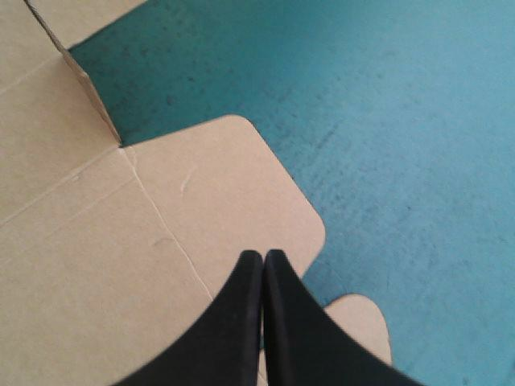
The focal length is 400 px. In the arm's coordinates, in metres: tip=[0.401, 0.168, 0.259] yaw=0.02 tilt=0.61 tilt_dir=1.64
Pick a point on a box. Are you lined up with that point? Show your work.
Box: at (218, 194)
Going straight down, the gripper lands at: (264, 275)
Offset right in the image ≈ -0.037 m
Offset up in the image ≈ 0.061 m
Image right, in the arm's axes = (cos(yaw), sin(yaw)) = (cos(0.02), sin(0.02)) = (1.000, 0.020)
Image up, in the arm's axes = (-sin(yaw), cos(yaw)) = (-0.020, 1.000)
Move = offset right × image right + offset up × image up = -0.037 × (1.000, 0.020) + 0.061 × (-0.020, 1.000) = (-0.038, 0.060) m
New position = tip + move = (0.401, 0.168) + (-0.038, 0.060) = (0.363, 0.228) m
Distance to move = √((-0.038)² + 0.060²) = 0.071 m
Lined up (within 0.02 m)? 0.071 ≥ 0.02, so no
